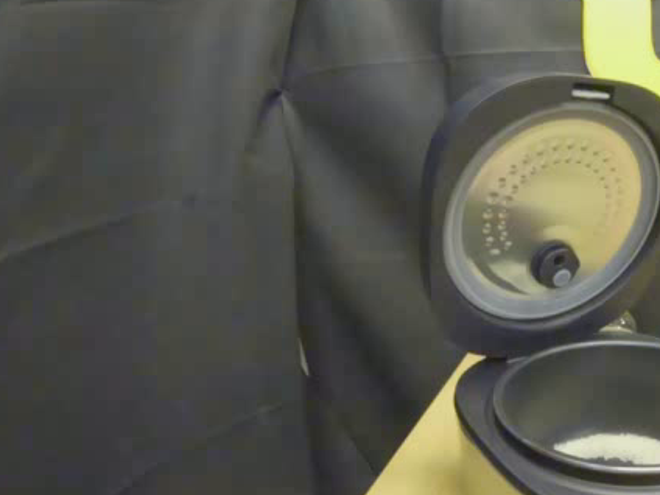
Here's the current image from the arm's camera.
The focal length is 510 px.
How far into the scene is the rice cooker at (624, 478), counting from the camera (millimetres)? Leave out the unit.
229

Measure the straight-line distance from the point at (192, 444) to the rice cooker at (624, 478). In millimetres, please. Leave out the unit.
671

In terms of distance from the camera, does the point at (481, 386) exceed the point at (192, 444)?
No.

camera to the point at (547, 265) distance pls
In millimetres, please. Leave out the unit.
405

